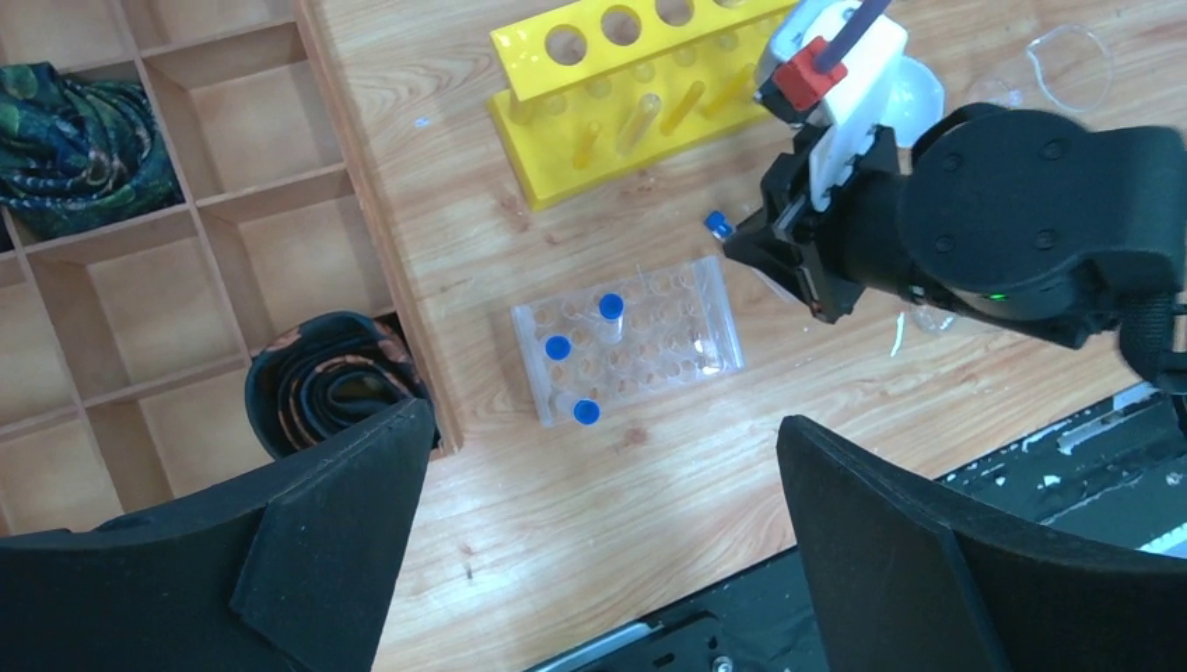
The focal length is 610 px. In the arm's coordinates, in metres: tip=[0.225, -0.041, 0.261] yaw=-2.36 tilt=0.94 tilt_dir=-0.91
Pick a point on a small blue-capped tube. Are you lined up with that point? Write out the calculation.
Small blue-capped tube: pixel (612, 307)
Where the gripper would land if lowered straight down: (546, 392)
Gap right in the image: about 0.030 m
Gap up in the image: about 0.047 m
Image right, in the arm's axes = (cos(yaw), sin(yaw)) = (cos(-2.36), sin(-2.36)) = (-0.710, -0.704)
Image up, in the arm's axes = (-sin(yaw), cos(yaw)) = (0.704, -0.710)
Move = gap right * image right + gap up * image up = 0.030 * (-0.710, -0.704) + 0.047 * (0.704, -0.710) = (0.012, -0.054) m
Goal = tip + move = (0.225, -0.041) + (0.012, -0.054) = (0.237, -0.095) m
Distance to move = sqrt(0.012^2 + (-0.054)^2) = 0.055 m
Lined up (within 0.02 m)? 0.055 >= 0.02, so no
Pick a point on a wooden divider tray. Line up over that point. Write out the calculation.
Wooden divider tray: pixel (146, 301)
Where the gripper would land if lowered straight down: (546, 392)
Gap right in the image: about -0.238 m
Gap up in the image: about 0.049 m
Image right, in the arm's axes = (cos(yaw), sin(yaw)) = (cos(-2.36), sin(-2.36)) = (-0.710, -0.704)
Image up, in the arm's axes = (-sin(yaw), cos(yaw)) = (0.704, -0.710)
Move = gap right * image right + gap up * image up = -0.238 * (-0.710, -0.704) + 0.049 * (0.704, -0.710) = (0.203, 0.133) m
Goal = tip + move = (0.225, -0.041) + (0.203, 0.133) = (0.428, 0.092) m
Distance to move = sqrt(0.203^2 + 0.133^2) = 0.243 m
Lined up to begin with (within 0.02 m)? 0.243 >= 0.02, so no
